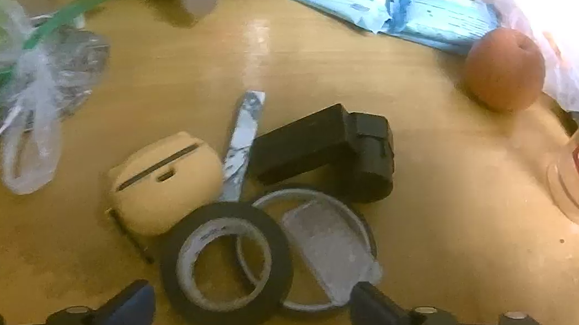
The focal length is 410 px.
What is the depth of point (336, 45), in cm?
35.9
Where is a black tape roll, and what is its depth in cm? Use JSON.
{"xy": [223, 313], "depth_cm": 20.6}
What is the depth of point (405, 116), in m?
0.315
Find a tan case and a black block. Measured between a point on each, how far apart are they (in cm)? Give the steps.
Tan case: pixel (160, 186), depth ≈ 22.5 cm
Black block: pixel (323, 150), depth ≈ 24.2 cm
Difference across the image ≈ 9.6 cm
Depth difference = 24.2 - 22.5 = 1.7 cm
Total distance = √(difference across the image² + depth difference²) = √(9.6² + 1.7²) = 9.7 cm
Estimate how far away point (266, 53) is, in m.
0.349
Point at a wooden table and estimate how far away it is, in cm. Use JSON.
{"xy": [449, 225], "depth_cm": 26.4}
